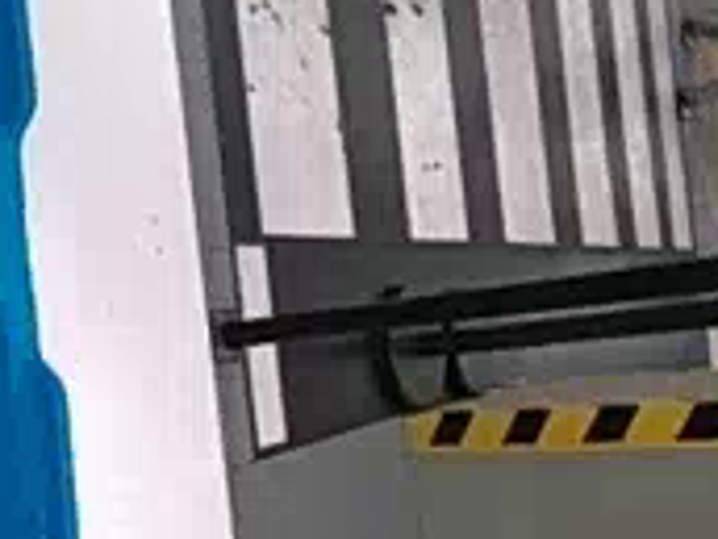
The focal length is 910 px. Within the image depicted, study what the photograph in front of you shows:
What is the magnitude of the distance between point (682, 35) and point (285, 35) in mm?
4654

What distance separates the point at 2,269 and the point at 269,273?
5.347 ft

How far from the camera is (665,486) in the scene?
2084 millimetres

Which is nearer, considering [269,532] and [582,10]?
[269,532]

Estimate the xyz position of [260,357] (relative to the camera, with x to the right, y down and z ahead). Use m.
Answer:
(-0.203, 0.178, 1.838)

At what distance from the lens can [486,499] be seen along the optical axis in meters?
2.272

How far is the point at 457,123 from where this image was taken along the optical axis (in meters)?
2.917

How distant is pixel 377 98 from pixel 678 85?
3.967m

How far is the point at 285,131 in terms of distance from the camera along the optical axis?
2.031 metres

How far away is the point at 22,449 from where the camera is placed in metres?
0.265

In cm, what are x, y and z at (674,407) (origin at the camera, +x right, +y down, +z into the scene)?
(65.2, 30.0, 207.8)

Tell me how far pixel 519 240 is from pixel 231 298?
1698mm

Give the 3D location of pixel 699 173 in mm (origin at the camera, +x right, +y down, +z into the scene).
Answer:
(2061, -576, 6282)

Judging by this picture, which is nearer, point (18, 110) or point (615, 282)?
point (18, 110)

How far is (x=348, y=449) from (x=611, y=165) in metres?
2.710

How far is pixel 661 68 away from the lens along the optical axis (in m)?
5.593

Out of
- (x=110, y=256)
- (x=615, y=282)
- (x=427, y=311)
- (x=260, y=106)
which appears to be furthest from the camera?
(x=260, y=106)

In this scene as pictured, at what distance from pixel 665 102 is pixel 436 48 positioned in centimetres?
311.0

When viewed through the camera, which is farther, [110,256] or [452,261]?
[452,261]

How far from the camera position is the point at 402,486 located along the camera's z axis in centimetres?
232.0

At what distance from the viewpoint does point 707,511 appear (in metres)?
2.048

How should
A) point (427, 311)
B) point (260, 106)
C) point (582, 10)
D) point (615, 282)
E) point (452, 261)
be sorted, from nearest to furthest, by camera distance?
point (615, 282)
point (427, 311)
point (260, 106)
point (452, 261)
point (582, 10)

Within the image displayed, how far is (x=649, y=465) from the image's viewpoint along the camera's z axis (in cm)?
209.8
